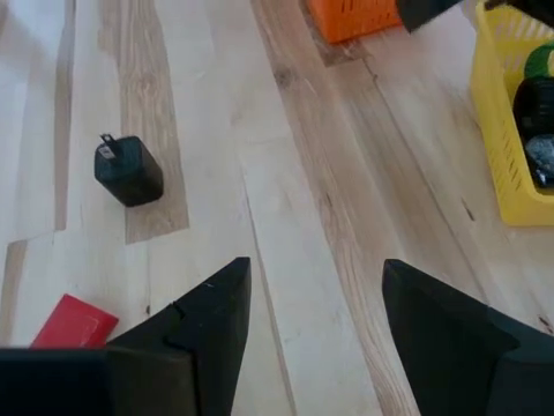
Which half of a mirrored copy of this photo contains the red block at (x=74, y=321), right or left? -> right
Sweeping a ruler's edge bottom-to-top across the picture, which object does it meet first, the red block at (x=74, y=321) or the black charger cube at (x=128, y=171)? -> the red block
